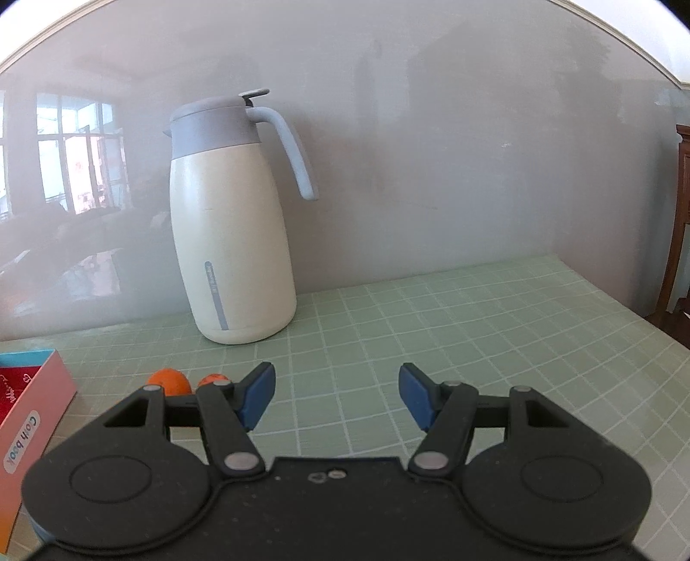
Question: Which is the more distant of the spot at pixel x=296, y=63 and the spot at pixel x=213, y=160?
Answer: The spot at pixel x=296, y=63

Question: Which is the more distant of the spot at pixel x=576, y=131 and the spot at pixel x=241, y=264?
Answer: The spot at pixel x=576, y=131

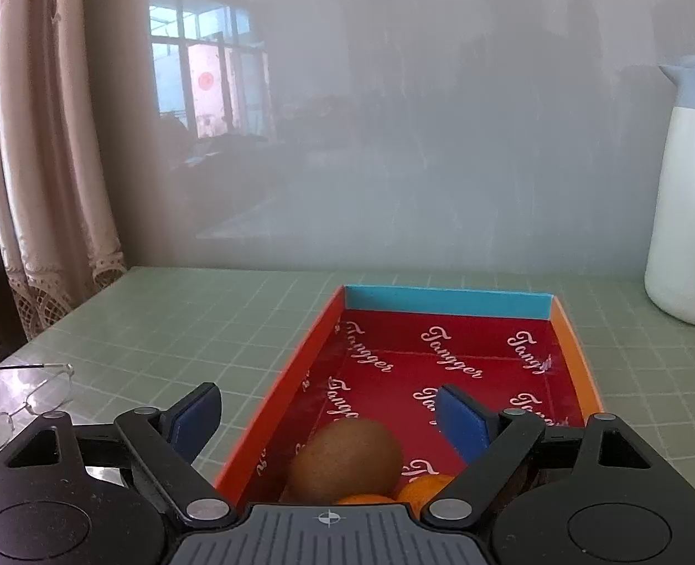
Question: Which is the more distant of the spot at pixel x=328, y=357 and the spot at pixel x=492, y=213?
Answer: The spot at pixel x=492, y=213

